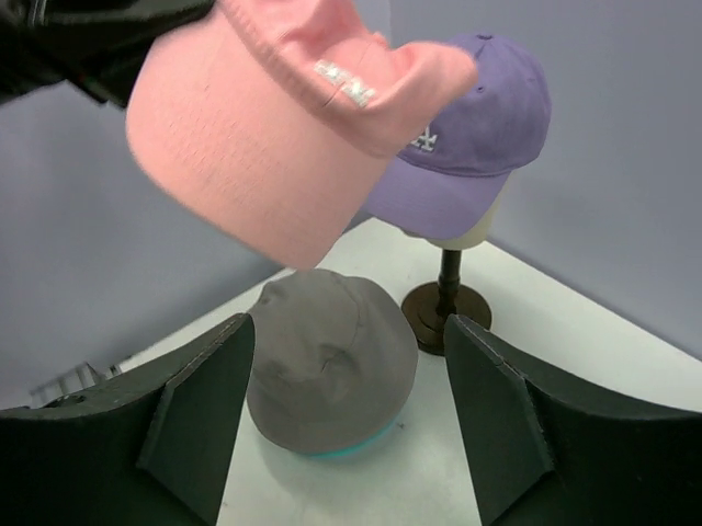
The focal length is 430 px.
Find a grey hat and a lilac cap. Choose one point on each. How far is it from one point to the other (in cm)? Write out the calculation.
Grey hat: pixel (337, 355), depth ≈ 46.0 cm
Lilac cap: pixel (442, 183), depth ≈ 45.0 cm
Offset across the image ≈ 21.2 cm
Depth offset = 46.0 − 45.0 = 1.0 cm
Total distance = √(offset across the image² + depth offset²) = √(21.2² + 1.0²) = 21.2 cm
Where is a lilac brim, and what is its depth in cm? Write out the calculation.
Location: (432, 205)
Opposite edges: (430, 238), (439, 173)
Apparent size = √((439 − 430)² + (238 − 173)²) = 66 px
True size ≈ 6.9 cm
Depth = focal length × true size / apparent size = 430 × 6.9 / 66 = 45.0 cm
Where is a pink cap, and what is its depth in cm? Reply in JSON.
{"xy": [271, 110], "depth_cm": 19.5}
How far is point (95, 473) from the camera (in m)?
0.061
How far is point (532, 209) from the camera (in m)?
0.776
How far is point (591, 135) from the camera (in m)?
0.623
